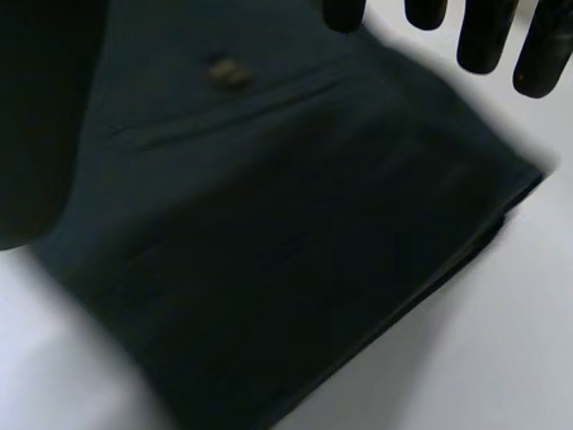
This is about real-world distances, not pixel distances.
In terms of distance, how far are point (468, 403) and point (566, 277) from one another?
0.109 metres

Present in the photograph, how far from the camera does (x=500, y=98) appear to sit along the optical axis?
1.301 feet

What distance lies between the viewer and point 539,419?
0.179 meters

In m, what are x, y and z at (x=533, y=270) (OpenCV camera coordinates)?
(0.124, 0.028, 0.242)

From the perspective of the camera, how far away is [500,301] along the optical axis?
21.9cm

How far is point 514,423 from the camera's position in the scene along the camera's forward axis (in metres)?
0.176

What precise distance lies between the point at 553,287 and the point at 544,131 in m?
0.184

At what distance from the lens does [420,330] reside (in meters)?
0.195

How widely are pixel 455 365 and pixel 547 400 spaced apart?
39 millimetres

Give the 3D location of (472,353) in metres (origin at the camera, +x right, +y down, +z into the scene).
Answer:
(0.074, 0.055, 0.194)

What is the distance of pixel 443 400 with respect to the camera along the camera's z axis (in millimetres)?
177

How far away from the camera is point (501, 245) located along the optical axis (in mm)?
248

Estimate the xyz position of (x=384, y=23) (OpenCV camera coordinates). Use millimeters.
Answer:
(88, -171, 438)

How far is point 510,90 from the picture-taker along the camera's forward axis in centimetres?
41.9

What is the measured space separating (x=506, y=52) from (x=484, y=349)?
16.01 inches

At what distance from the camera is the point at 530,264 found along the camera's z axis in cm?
24.4
